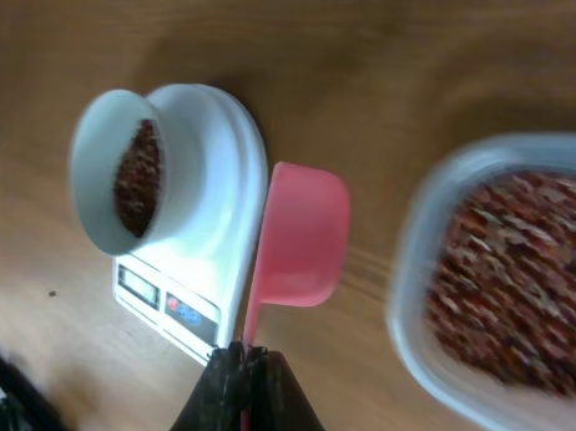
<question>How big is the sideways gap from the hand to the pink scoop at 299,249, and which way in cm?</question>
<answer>right: 1.2 cm</answer>
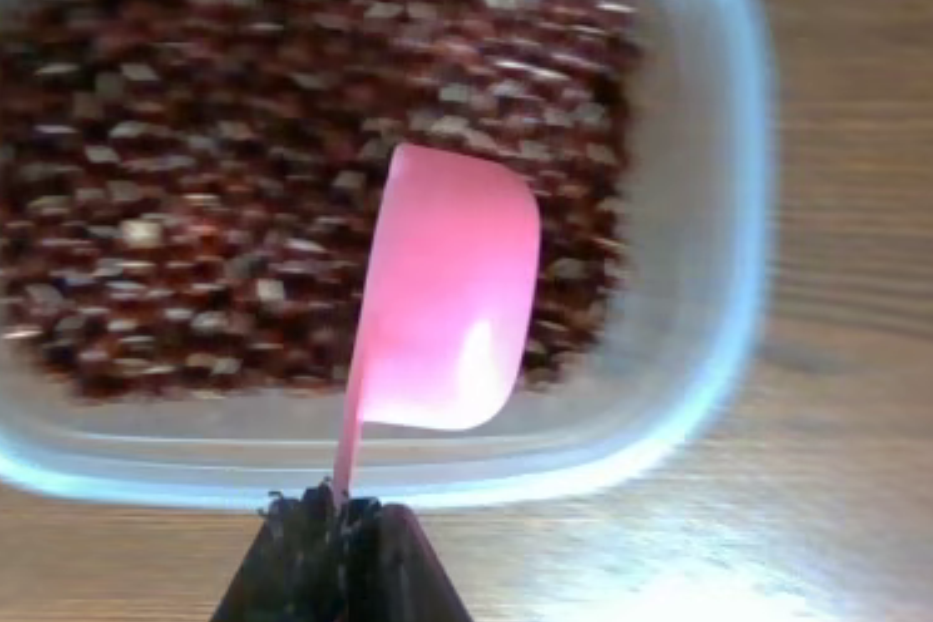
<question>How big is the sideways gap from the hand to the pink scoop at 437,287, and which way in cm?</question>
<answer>right: 1.1 cm</answer>
